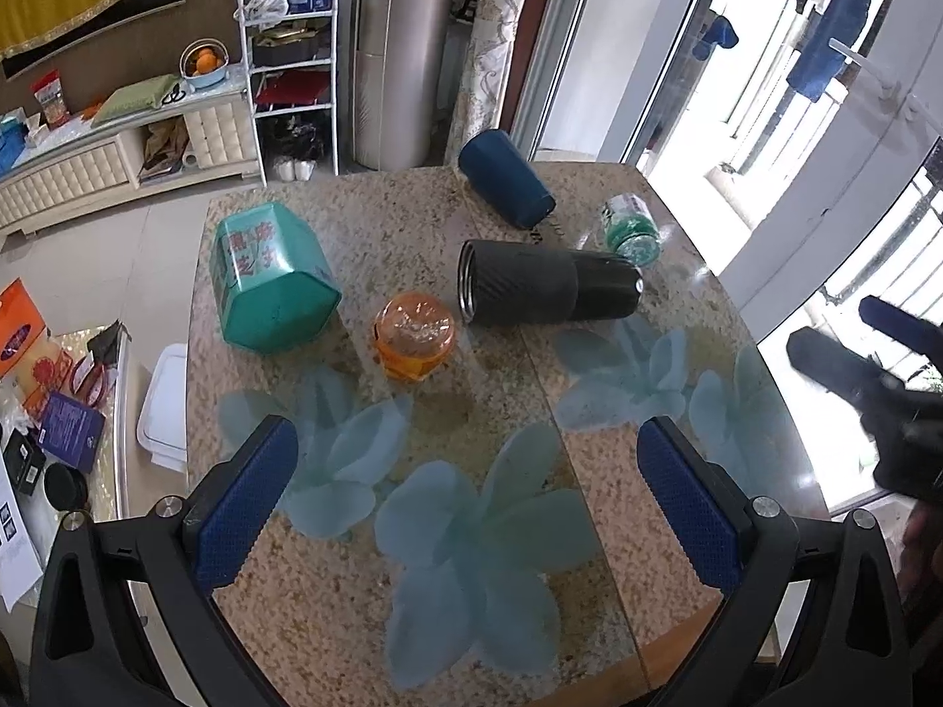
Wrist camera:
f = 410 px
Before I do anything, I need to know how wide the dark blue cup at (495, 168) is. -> 2.6 inches
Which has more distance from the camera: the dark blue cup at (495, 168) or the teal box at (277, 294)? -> the dark blue cup
